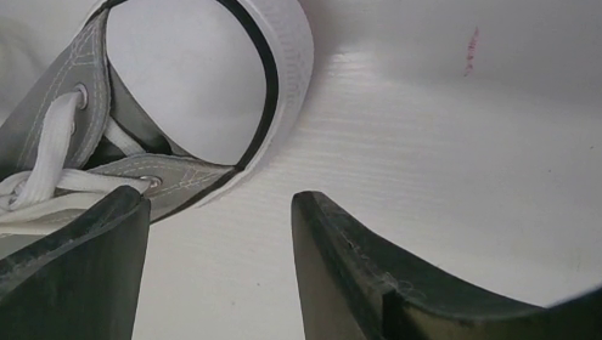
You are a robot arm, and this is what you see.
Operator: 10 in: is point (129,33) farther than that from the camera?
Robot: No
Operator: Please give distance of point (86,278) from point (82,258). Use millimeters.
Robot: ~4 mm
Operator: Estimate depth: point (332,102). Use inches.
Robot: ~8.0 in
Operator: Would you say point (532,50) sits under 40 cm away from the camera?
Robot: Yes
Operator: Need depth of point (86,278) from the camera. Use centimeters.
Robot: ~8.8 cm
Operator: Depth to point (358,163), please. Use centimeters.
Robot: ~21.6 cm
